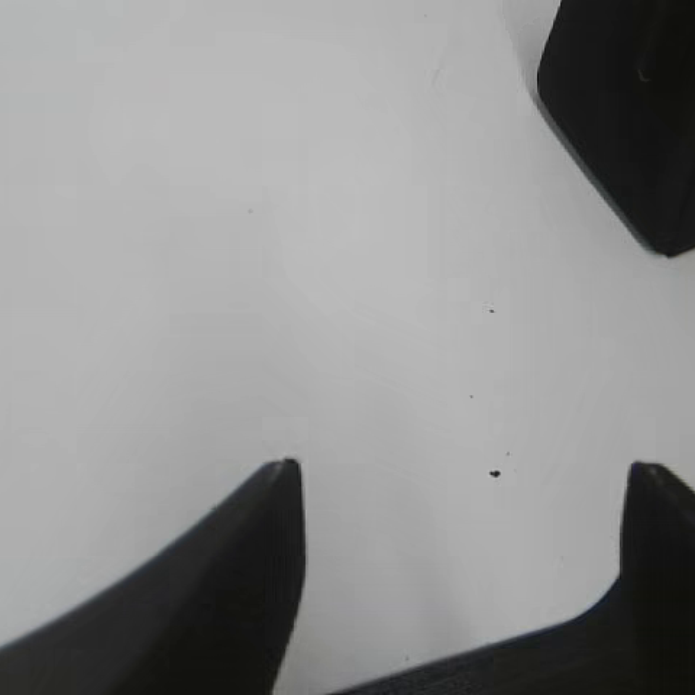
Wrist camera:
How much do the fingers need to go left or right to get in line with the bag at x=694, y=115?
right: 11.4 centimeters
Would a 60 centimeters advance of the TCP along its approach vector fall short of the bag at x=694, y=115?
nope
